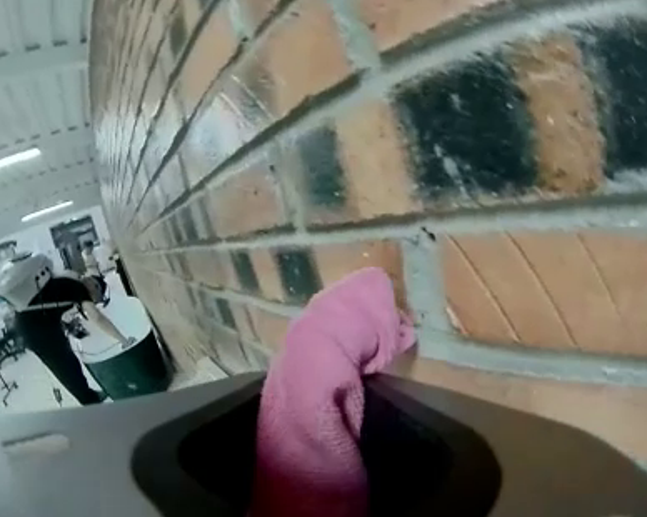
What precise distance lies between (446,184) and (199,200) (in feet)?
0.810

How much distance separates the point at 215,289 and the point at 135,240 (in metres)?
0.822

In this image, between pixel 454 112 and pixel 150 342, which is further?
pixel 150 342

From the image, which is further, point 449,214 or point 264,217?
point 264,217

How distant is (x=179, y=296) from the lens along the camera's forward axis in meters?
0.531

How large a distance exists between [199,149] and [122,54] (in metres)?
0.432

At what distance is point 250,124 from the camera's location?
149 mm

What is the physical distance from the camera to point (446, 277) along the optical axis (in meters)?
0.101

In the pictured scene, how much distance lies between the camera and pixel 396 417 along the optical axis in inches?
2.76

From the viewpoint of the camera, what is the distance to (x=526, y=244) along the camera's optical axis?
74 mm

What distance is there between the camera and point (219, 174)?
7.90 inches

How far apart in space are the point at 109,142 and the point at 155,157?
80.6cm

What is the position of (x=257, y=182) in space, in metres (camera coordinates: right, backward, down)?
(-0.045, -0.166, -0.052)

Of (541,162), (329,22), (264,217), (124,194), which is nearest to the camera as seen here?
(541,162)

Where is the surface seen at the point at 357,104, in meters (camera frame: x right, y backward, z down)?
(0.015, -0.097, -0.066)

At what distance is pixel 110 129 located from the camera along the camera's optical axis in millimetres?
643

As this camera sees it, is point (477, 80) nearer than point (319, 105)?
Yes

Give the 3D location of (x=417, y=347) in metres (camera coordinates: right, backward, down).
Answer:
(0.049, -0.124, 0.047)

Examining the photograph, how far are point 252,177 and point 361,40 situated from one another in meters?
0.112

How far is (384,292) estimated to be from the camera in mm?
104

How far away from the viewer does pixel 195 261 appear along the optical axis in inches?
13.25

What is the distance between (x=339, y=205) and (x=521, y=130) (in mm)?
84

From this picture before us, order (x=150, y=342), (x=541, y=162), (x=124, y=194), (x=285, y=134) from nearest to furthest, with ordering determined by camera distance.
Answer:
(x=541, y=162), (x=285, y=134), (x=124, y=194), (x=150, y=342)
